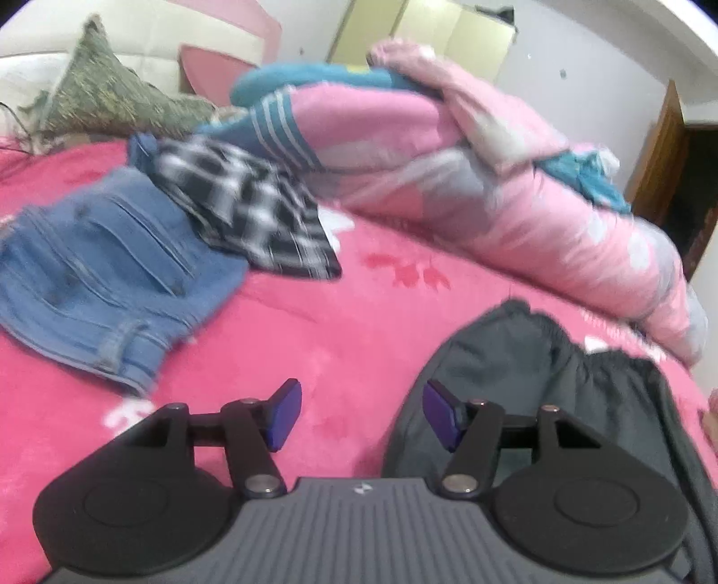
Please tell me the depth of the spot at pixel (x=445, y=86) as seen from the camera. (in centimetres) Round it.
47 cm
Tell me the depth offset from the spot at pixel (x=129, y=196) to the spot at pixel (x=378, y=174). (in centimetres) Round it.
33 cm
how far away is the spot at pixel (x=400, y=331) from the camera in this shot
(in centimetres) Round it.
31 cm
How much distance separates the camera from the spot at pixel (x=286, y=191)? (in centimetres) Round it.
42 cm
